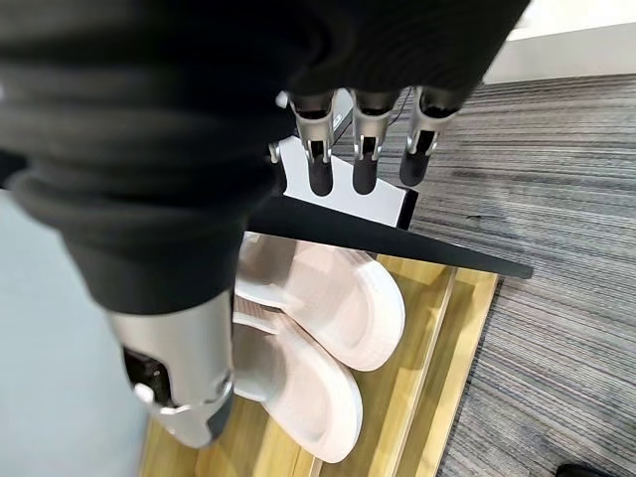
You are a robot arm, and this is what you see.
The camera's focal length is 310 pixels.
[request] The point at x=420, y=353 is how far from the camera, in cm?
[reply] 41.5 cm
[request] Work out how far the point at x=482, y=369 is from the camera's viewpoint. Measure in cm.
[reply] 57.1 cm
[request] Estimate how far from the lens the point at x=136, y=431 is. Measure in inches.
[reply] 15.6 in
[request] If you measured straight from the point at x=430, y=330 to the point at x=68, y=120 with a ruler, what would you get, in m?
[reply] 0.435 m
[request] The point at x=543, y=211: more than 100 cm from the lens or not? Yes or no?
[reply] no
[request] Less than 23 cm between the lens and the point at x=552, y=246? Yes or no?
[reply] no
